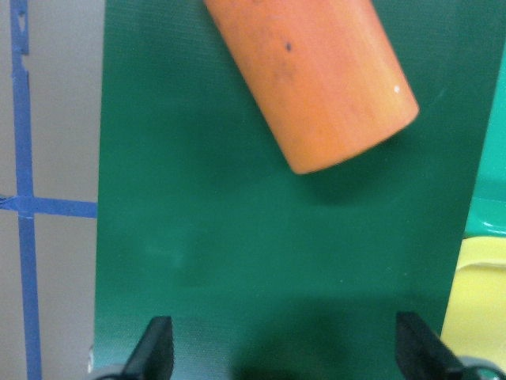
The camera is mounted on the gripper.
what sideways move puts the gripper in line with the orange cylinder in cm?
0.9 cm right.

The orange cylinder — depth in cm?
Approx. 11.6 cm.

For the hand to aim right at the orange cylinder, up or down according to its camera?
Up.

